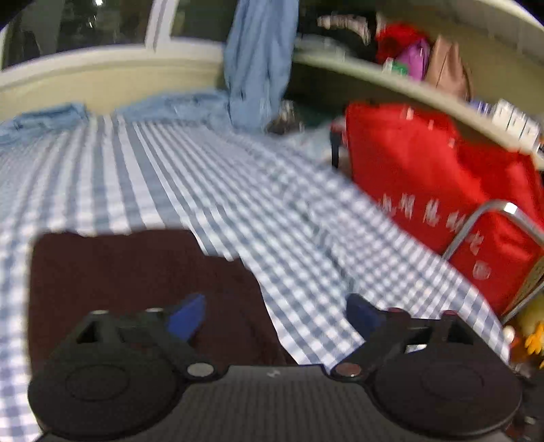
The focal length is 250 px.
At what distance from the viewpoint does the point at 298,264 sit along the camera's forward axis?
40.3cm

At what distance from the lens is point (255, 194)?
0.55m

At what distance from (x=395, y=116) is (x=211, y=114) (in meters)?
0.72

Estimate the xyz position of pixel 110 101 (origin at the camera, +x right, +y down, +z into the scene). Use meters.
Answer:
(-0.727, -0.599, 0.829)

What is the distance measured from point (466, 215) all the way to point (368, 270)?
0.25 meters

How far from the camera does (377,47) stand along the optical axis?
734mm

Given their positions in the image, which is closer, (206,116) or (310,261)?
(310,261)

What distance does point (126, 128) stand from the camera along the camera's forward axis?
743mm

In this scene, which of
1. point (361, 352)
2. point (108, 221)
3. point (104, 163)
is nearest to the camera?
point (361, 352)

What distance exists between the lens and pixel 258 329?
10.94 inches

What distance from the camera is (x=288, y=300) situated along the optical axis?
341 mm

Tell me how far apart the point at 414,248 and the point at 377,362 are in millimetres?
530

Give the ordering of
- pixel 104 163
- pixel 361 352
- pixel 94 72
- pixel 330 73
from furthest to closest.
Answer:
1. pixel 330 73
2. pixel 94 72
3. pixel 104 163
4. pixel 361 352

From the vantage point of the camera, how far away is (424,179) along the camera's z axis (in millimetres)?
462

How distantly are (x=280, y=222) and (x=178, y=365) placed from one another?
0.43m

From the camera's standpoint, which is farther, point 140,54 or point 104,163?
point 140,54

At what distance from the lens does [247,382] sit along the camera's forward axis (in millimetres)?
58

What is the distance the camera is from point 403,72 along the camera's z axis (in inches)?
27.45

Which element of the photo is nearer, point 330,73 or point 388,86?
point 388,86

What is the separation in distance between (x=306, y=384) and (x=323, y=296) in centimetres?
31.4

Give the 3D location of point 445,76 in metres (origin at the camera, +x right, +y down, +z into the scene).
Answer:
(0.594, -0.548, 0.580)

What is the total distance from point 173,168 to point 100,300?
1.318 feet

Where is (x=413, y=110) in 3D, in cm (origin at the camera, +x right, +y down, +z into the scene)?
(40.9, -36.5, 58.5)
